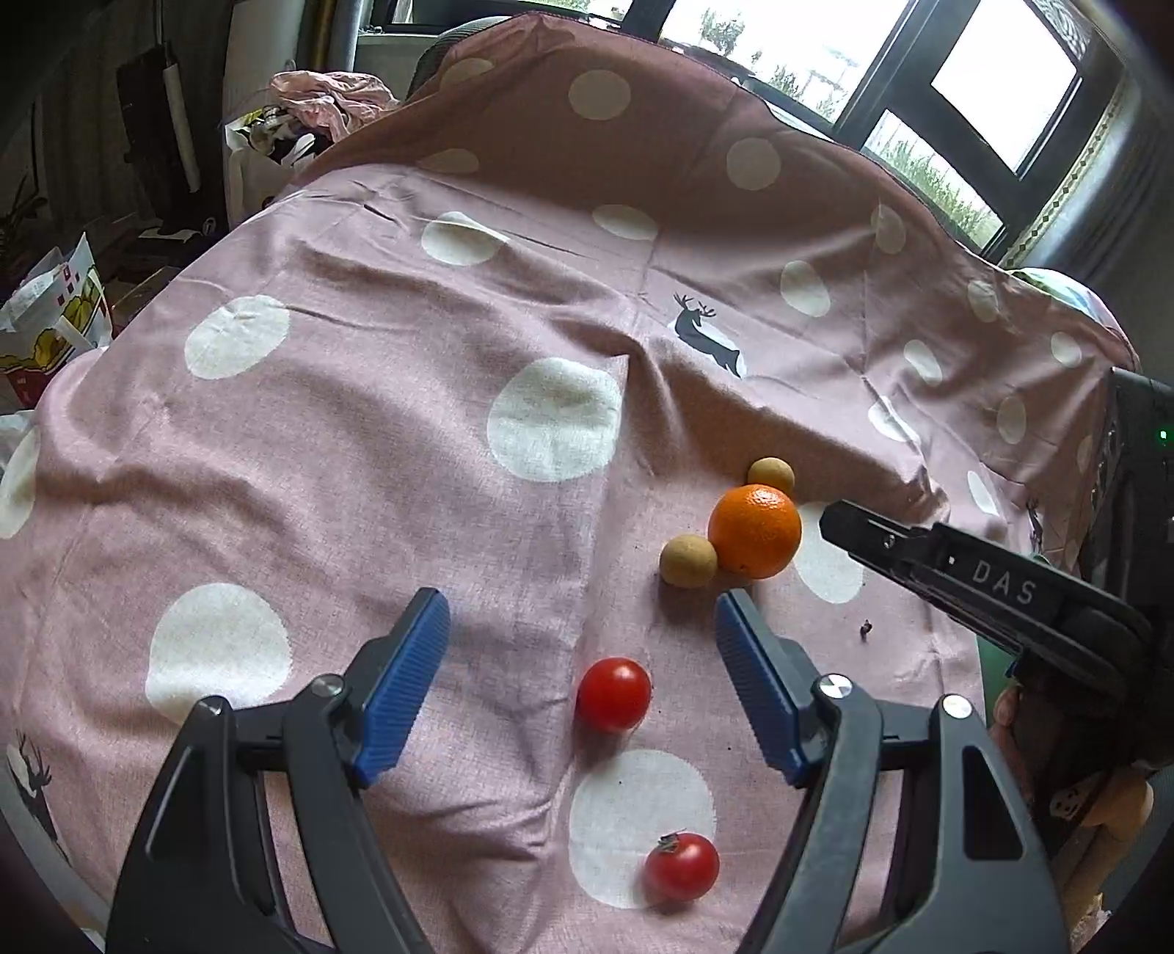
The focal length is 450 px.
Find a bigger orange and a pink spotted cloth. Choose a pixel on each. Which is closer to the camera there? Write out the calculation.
Bigger orange: at (756, 528), depth: about 19.9 cm
Pink spotted cloth: at (495, 359), depth: about 22.2 cm
Depths: 19.9 < 22.2
Closer to the camera: bigger orange
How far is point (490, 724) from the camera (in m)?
0.126
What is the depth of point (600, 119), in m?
0.372
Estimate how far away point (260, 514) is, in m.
0.151
